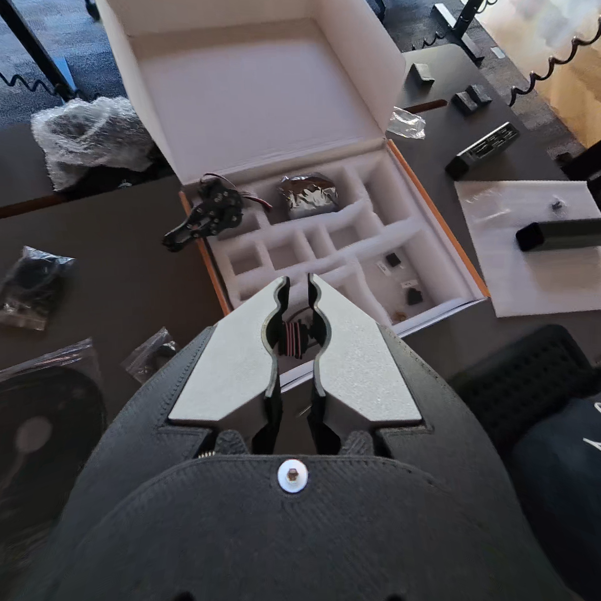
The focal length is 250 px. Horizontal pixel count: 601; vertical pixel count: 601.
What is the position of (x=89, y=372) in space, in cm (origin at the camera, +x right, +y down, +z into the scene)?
(-27.1, 9.3, 32.4)

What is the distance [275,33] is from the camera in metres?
0.43

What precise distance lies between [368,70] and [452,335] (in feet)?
1.42

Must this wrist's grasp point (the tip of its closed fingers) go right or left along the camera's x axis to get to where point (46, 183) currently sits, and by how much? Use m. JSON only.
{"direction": "left", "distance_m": 0.393}

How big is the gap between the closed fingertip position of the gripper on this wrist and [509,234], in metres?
0.52

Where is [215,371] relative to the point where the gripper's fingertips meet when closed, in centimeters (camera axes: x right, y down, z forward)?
(-2.6, 3.6, -7.5)

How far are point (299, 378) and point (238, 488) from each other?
240mm

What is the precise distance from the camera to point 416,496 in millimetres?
47

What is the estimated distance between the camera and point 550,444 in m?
0.33

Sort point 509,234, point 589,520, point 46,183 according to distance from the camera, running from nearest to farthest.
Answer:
point 589,520 → point 46,183 → point 509,234

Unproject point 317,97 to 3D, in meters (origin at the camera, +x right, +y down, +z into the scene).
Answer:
(0.027, -0.325, 0.403)

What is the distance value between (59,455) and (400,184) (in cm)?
57.5

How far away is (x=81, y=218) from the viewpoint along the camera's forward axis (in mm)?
380

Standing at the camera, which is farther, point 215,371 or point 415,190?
point 415,190

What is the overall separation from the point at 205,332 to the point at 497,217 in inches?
23.39

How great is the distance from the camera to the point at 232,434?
6.1cm

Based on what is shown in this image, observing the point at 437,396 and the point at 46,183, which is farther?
the point at 46,183

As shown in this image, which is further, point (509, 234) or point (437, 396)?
point (509, 234)

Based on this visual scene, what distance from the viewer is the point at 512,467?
33.8 cm

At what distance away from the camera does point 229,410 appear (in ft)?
0.22

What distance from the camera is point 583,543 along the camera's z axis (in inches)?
10.29

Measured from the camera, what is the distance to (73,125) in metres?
0.36

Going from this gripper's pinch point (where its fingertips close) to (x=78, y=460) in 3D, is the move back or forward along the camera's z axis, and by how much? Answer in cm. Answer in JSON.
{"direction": "forward", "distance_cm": 14.4}

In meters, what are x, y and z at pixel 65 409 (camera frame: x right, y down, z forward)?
(-0.289, 0.134, 0.310)

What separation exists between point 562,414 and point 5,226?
843 millimetres

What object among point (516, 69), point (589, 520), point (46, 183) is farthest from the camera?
point (516, 69)

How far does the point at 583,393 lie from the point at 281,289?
1.769 feet
